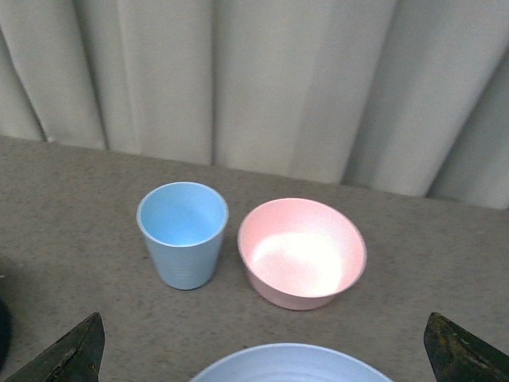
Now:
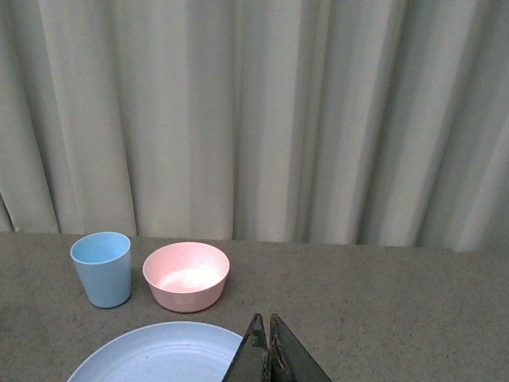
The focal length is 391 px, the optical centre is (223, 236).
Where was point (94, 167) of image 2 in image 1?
[164, 66]
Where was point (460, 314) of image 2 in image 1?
out of view
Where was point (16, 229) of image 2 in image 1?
[49, 139]
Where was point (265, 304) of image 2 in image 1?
[403, 304]
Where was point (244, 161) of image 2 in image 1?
[391, 74]
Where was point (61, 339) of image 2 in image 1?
[125, 336]
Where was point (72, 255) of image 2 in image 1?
[142, 221]
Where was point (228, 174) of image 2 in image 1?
[364, 94]
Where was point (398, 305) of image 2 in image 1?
out of view
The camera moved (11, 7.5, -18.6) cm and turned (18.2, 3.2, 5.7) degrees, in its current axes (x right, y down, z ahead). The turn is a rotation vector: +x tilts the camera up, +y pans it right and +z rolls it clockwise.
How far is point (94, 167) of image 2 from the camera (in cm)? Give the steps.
Same point in image 1: (164, 66)
Lens distortion: small
With the camera's turn undone = (164, 66) rotated by (-18.2, -3.2, -5.7) degrees = (137, 206)
Disparity in x = 137 − 94 = 43 px
Pixels from centre = 137 − 223 = -86 px
Depth = (focal length × move right − pixels from centre × move ahead) ÷ disparity = (391 × 11 − (-86) × (-18.6)) ÷ 43 = (4301 − 1599.6) ÷ 43 = 2701.4 ÷ 43 = 62.8 cm
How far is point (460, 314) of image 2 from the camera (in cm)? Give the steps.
Same point in image 1: out of view, so can't triangulate
Depth ≈ 52.1 cm
